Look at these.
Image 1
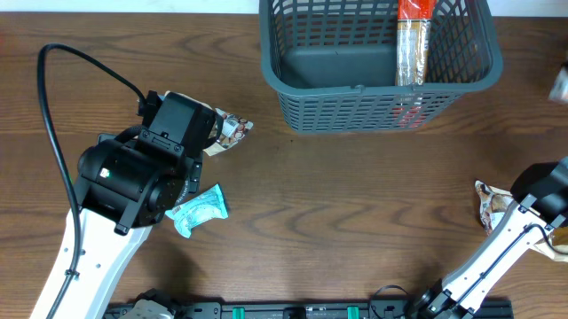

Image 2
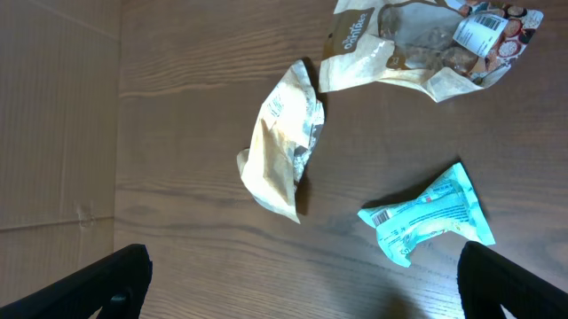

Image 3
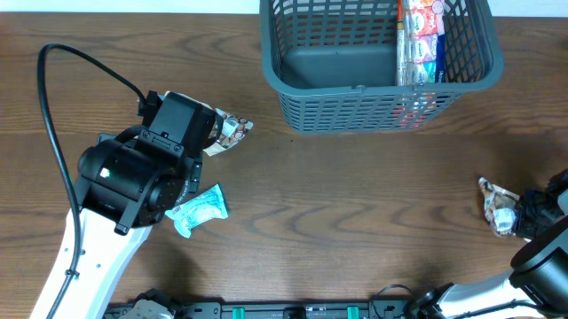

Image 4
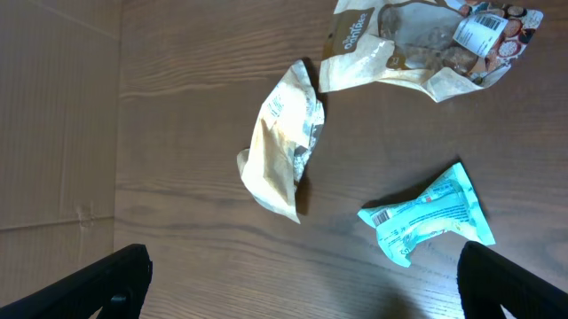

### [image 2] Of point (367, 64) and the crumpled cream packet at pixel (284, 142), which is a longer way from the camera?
The crumpled cream packet at pixel (284, 142).

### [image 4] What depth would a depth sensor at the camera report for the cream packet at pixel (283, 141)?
~15.7 inches.

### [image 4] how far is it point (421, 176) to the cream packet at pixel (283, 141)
~7.1 inches.

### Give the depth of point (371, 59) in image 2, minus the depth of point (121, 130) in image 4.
-10.7 inches.

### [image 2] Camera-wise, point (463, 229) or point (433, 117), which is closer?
Point (463, 229).

